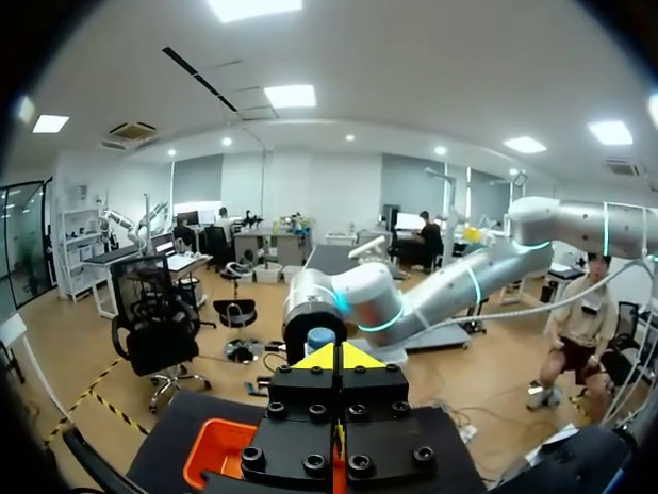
From the lens, the spot at (x=446, y=163) is about 4.82 m away.
Looking through the camera, the spot at (x=385, y=287) is about 0.37 m away.
Of the spot at (x=221, y=101) and the spot at (x=306, y=160), the camera is farther from the spot at (x=306, y=160).
Checking the spot at (x=177, y=126) against the spot at (x=434, y=210), the farther from the camera turns out to be the spot at (x=434, y=210).
The camera depth at the spot at (x=466, y=376) is 1.36 m.
Measured in 3D, the distance from the spot at (x=221, y=101) to the spot at (x=385, y=287) is 3.09 m.
